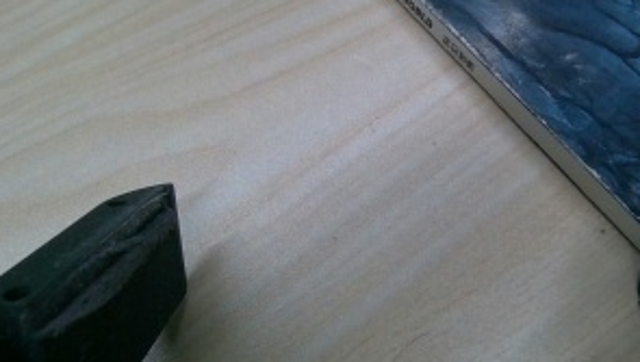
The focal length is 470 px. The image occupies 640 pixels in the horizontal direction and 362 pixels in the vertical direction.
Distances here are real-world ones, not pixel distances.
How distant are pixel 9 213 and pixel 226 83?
57mm

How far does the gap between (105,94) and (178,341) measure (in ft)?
0.221

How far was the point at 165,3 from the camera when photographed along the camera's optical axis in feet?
0.455

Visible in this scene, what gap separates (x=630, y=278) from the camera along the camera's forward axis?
9.1 cm

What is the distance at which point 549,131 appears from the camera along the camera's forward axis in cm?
10.2

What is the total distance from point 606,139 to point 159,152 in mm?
104

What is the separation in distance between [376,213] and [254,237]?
2.7cm

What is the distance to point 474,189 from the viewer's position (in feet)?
0.340

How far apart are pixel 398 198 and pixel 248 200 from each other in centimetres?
3.4

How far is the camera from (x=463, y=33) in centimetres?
11.6

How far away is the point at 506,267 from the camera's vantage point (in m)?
0.095

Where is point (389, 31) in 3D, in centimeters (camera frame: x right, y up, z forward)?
(1.9, 4.0, 12.6)

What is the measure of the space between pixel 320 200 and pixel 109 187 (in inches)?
1.94

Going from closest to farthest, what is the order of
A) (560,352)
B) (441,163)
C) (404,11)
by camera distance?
(560,352) → (441,163) → (404,11)

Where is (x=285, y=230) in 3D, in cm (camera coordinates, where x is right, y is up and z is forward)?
(-0.7, -1.1, 10.5)

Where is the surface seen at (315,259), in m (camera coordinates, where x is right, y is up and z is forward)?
(-0.001, -0.017, 0.101)

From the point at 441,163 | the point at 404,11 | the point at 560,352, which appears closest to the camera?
the point at 560,352

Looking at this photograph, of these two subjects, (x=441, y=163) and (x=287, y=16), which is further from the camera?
(x=287, y=16)

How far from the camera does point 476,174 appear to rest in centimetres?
10.5

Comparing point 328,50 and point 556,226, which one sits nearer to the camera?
point 556,226

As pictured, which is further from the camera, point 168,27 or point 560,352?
point 168,27

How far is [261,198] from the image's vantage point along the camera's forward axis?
109mm

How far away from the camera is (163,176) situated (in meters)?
0.114
